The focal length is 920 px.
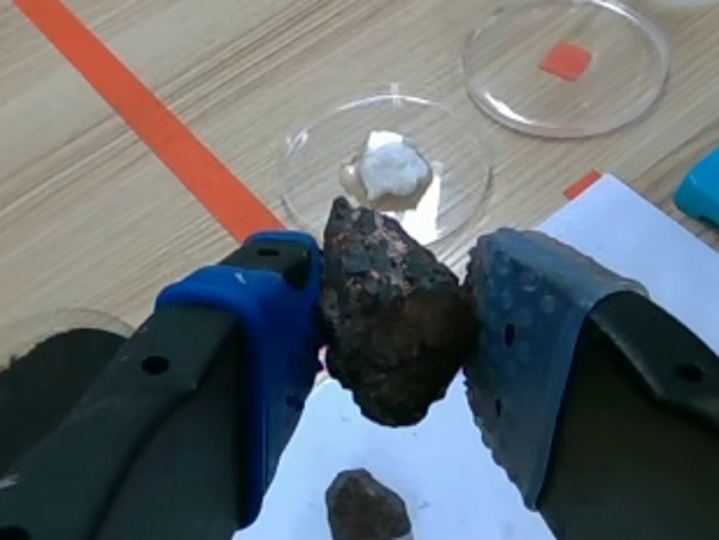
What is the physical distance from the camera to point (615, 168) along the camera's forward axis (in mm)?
393

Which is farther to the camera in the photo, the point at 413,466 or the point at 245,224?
the point at 245,224

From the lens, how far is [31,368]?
0.36 metres

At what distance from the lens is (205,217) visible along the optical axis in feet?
1.31

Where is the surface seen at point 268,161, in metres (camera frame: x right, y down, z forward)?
(-0.041, -0.049, 0.413)

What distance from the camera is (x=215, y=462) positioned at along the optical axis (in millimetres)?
108

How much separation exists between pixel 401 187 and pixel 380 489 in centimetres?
13.7

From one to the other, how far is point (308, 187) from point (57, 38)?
181mm

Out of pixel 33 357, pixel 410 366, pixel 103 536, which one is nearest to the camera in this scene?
pixel 103 536

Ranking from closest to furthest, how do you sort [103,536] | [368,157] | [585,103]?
[103,536], [368,157], [585,103]

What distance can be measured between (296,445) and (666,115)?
21.9 cm

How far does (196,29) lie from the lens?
0.47 m

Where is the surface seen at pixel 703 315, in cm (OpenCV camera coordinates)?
(12.8, 1.7, 34.7)

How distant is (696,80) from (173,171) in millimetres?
240

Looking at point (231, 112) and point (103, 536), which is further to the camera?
point (231, 112)

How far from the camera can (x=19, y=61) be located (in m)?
0.47

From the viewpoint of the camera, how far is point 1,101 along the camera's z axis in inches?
17.96

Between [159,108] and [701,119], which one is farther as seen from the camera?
[159,108]

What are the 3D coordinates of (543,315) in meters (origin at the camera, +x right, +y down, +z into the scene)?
(0.023, 0.006, 0.117)

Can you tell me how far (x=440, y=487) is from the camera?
31.7 centimetres

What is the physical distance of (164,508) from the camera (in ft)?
0.30

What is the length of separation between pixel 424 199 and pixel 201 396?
0.987ft

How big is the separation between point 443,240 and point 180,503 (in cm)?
28.9
